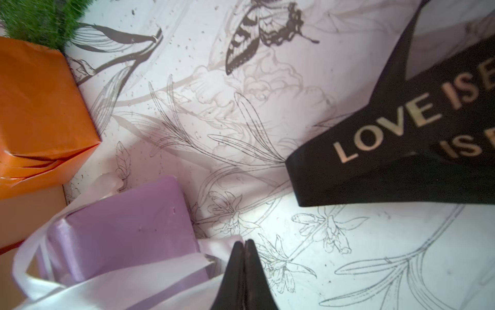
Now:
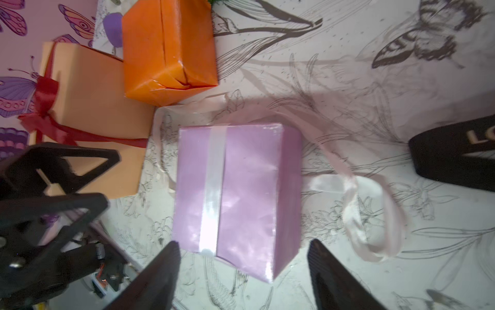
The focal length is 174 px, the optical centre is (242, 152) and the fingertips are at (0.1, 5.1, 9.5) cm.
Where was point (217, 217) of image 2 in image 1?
out of view
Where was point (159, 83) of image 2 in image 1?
[12, 177]
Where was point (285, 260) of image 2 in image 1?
out of view
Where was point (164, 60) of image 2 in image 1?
out of view
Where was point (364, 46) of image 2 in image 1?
[211, 49]
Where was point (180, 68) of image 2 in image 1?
[14, 158]
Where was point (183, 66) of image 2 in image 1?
[13, 154]
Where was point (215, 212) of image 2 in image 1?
out of view
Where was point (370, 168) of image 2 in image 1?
[267, 202]
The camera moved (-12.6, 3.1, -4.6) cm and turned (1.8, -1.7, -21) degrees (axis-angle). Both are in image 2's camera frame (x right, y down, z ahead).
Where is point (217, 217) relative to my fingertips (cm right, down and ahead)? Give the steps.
Same point in image 1: out of view, so can't triangulate
Depth by eye: about 17.8 cm
Right of the camera: about -2.6 cm
Down from the camera: about 6.2 cm
From the fingertips = (right, down, depth) - fingertips = (-2.6, 6.2, 17.8) - (0.1, 5.1, 9.5) = (-2.7, 1.1, 8.3) cm
Would the fingertips close on that exact spot? no
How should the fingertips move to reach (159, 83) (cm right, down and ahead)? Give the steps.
Same point in image 1: (12, 177)
Lens distortion: small
With the camera's turn undone = (12, 177) rotated by (-1.8, 1.7, 21) degrees = (31, 101)
Parallax in x = 31 - 159 = -128 px
Pixels from centre = 31 - 242 = -211 px
Depth = (focal length * move right - pixels from centre * move ahead) / parallax = (174 * (-12.6) - (-211) * (-4.6)) / (-128) = (-2192.4 - 970.6) / (-128) = -3163 / (-128) = 24.7 cm
Right of the camera: about -11.8 cm
Down from the camera: about -9.0 cm
From the fingertips = (right, down, depth) - fingertips = (-11.8, -9.0, 24.7) - (0.1, 5.1, 9.5) = (-11.9, -14.1, 15.2) cm
Would the fingertips close on that exact spot? no
